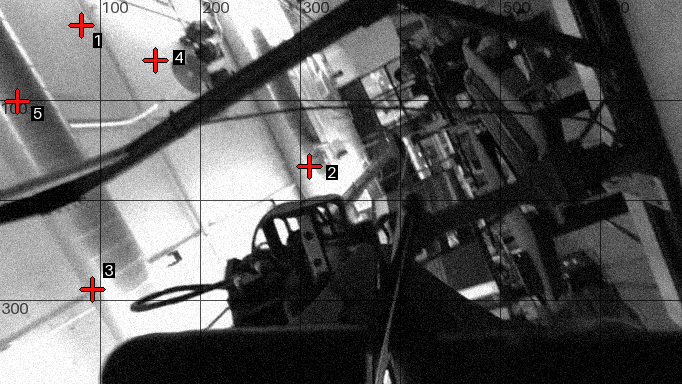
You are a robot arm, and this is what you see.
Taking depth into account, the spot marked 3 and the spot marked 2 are 9.5 feet apart.
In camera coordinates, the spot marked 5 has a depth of 5.7 feet.
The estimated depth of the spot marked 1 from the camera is 8.4 feet.
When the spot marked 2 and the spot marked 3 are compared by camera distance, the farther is the spot marked 2.
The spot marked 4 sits 10.1 feet from the camera.
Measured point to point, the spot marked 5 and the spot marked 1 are 3.9 feet apart.
